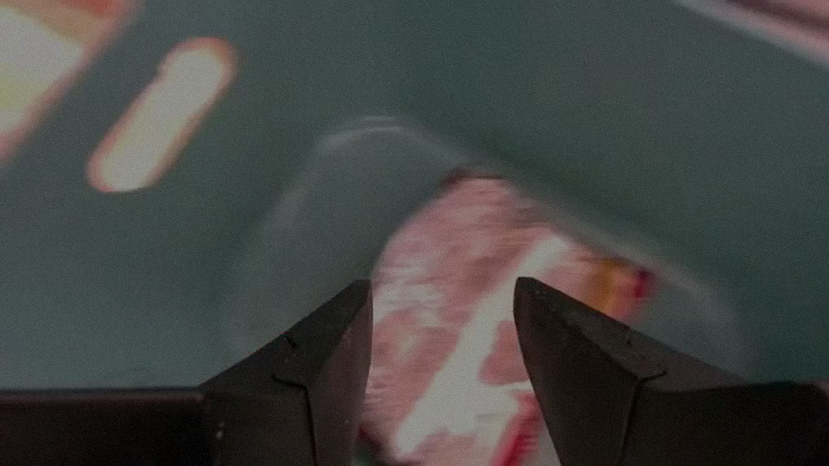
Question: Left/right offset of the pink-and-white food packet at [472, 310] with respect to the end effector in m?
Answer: right by 0.018

